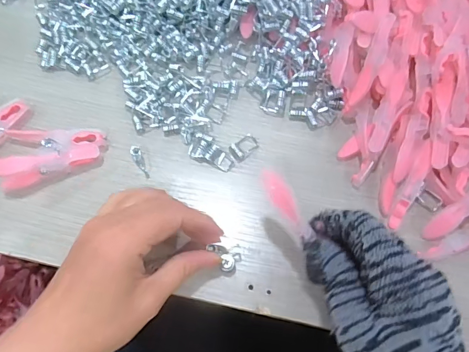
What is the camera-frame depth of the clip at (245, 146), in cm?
32.1
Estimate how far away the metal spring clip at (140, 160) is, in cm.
31.7
